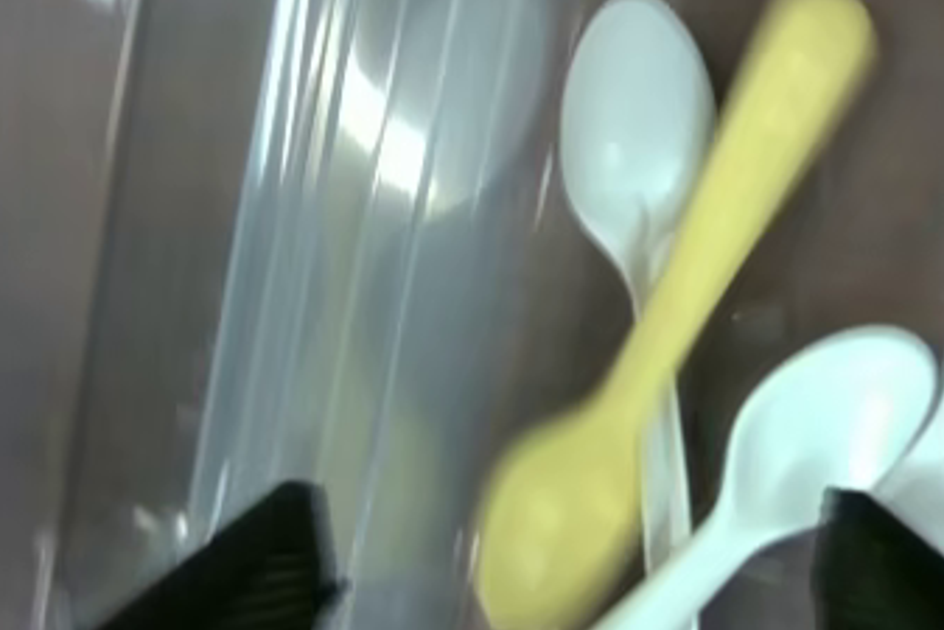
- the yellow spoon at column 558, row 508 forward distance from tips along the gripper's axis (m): 0.084
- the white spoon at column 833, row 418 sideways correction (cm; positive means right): +5.3
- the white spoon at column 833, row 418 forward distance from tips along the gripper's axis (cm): 7.9
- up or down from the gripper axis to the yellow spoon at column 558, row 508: down
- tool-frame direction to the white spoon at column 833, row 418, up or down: down
